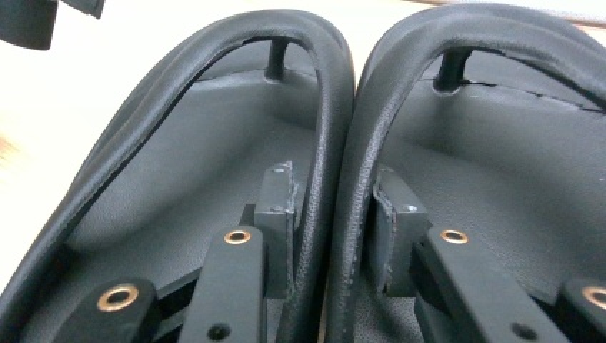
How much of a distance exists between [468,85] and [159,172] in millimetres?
171

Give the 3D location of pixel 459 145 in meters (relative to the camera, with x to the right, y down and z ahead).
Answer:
(0.076, -0.013, 0.150)

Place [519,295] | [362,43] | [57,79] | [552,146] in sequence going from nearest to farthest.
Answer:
[519,295] < [552,146] < [362,43] < [57,79]

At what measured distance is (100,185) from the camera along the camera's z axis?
0.363 ft

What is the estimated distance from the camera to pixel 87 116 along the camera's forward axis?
0.669ft

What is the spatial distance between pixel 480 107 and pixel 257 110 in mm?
120

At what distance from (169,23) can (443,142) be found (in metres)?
0.23

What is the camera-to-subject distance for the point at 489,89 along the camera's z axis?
0.17 metres

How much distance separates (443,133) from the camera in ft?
0.51

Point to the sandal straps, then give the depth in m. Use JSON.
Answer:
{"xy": [336, 143], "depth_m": 0.093}

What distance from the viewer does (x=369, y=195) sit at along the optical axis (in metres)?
0.08

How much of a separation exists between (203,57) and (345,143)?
0.07 metres

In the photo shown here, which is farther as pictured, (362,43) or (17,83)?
(17,83)

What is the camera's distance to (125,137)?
0.12 m

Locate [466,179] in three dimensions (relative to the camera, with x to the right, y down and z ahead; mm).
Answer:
(73, 4, 137)

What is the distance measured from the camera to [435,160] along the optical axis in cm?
14.6

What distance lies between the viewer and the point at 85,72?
0.763 feet

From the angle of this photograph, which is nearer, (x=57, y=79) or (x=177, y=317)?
(x=177, y=317)
